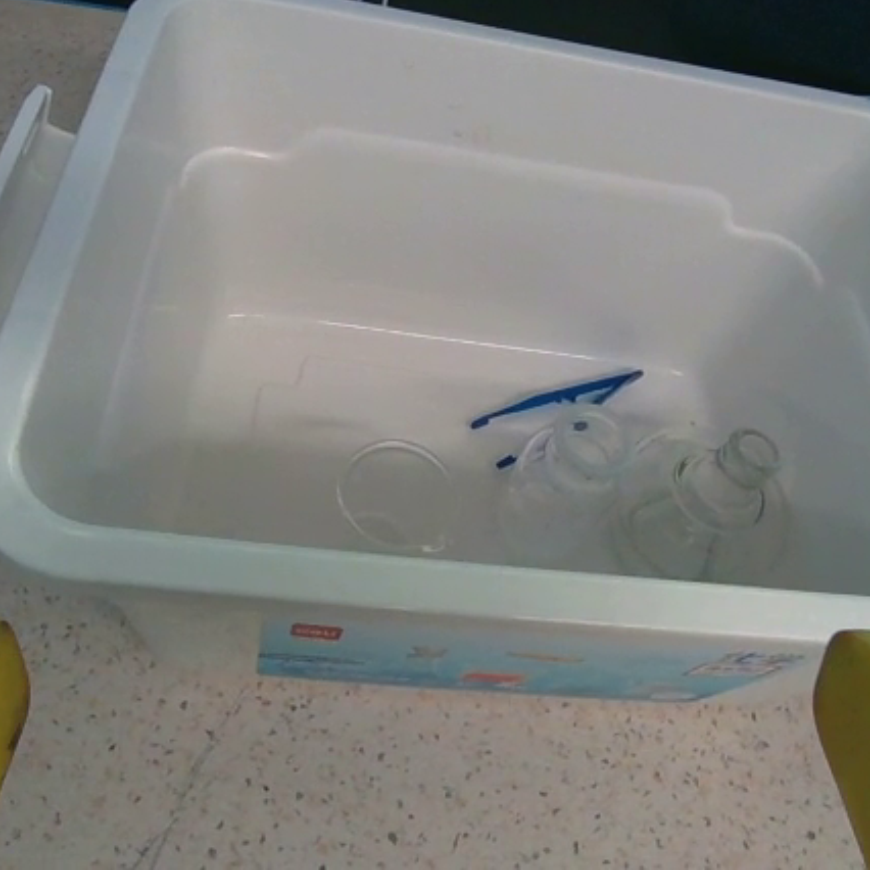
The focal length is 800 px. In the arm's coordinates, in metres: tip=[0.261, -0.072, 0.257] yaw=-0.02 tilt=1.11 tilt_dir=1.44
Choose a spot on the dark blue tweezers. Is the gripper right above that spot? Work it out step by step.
Dark blue tweezers: at (556, 395)
Going straight down, the gripper lands at: (273, 860)
Gap right in the image: about 0.127 m
Gap up in the image: about 0.217 m
Image right, in the arm's axes = (cos(yaw), sin(yaw)) = (cos(-0.02), sin(-0.02)) = (1.000, -0.020)
Image up, in the arm's axes = (-sin(yaw), cos(yaw)) = (0.020, 1.000)
Move = gap right * image right + gap up * image up = 0.127 * (1.000, -0.020) + 0.217 * (0.020, 1.000) = (0.131, 0.214) m
Goal = tip + move = (0.261, -0.072) + (0.131, 0.214) = (0.392, 0.142) m
Distance to move = sqrt(0.131^2 + 0.214^2) = 0.251 m
Lined up (within 0.02 m)? 0.251 >= 0.02, so no
